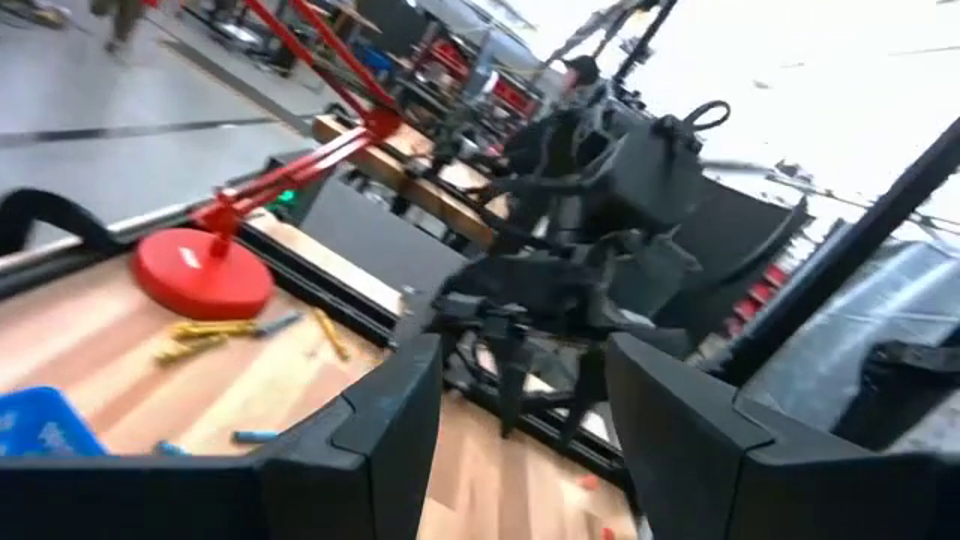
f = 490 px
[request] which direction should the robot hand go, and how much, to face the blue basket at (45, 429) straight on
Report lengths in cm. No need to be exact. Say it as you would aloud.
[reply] twenty-nine centimetres to the left, fourteen centimetres down
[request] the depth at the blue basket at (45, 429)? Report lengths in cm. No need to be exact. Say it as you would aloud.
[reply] thirty centimetres
